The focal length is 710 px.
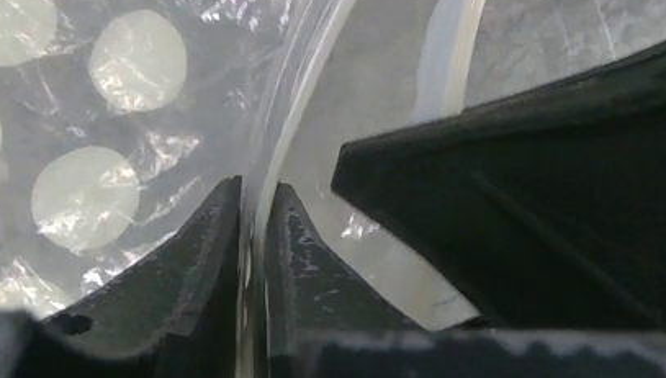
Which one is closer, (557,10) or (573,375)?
(573,375)

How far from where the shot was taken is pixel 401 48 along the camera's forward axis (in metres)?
0.311

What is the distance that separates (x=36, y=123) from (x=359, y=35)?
5.45 inches

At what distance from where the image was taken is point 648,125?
0.117 meters

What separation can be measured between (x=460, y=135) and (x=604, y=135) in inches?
1.07

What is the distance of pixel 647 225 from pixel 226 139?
195mm

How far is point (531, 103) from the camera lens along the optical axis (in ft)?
0.444

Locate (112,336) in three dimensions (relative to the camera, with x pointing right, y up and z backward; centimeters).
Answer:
(-2.3, -1.5, -7.3)

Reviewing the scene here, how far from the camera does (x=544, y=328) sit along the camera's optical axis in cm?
14.2

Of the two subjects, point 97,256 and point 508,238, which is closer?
point 508,238

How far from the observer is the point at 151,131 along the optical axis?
11.05 inches

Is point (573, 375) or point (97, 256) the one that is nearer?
point (573, 375)

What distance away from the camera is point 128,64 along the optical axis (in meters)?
0.274

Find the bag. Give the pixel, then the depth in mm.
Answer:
(4, 27), 258 mm

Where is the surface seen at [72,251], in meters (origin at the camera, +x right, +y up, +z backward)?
(-0.103, -0.024, -0.277)

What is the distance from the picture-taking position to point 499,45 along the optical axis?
326 mm

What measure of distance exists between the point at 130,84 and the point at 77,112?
0.91 inches

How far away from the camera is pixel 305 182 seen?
0.305 m
